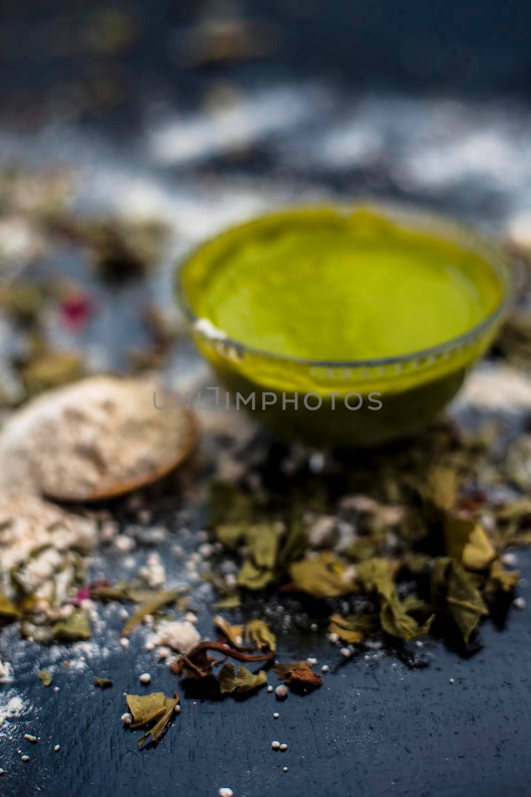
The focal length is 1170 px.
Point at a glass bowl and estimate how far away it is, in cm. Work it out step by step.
Pixel: (332, 381)
Endpoints: (200, 352), (489, 342)
Span in pixels = √((489 - 200)² + (352 - 342)²) = 289 px
Actual span ≈ 8.2 cm
Depth = focal length × actual span / span in pixels = 1170 × 8.2 / 289 = 33.2 cm
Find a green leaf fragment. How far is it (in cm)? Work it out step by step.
Pixel: (458, 595)
Endpoints: (439, 556), (475, 628)
Span in pixels = √((475 - 439)² + (628 - 556)²) = 80 px
Actual span ≈ 2.1 cm
Depth = focal length × actual span / span in pixels = 1170 × 2.1 / 80 = 30.7 cm
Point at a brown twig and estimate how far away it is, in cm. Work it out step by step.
Pixel: (229, 652)
Endpoints: (190, 650), (274, 657)
Span in pixels = √((274 - 190)² + (657 - 650)²) = 84 px
Actual span ≈ 2.2 cm
Depth = focal length × actual span / span in pixels = 1170 × 2.2 / 84 = 30.6 cm
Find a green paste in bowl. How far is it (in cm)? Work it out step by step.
Pixel: (344, 317)
Endpoints: (188, 320), (501, 315)
Span in pixels = √((501 - 188)² + (320 - 315)²) = 313 px
Actual span ≈ 9.3 cm
Depth = focal length × actual span / span in pixels = 1170 × 9.3 / 313 = 34.8 cm
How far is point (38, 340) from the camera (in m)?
0.417
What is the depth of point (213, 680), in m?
0.299
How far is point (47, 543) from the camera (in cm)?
32.9
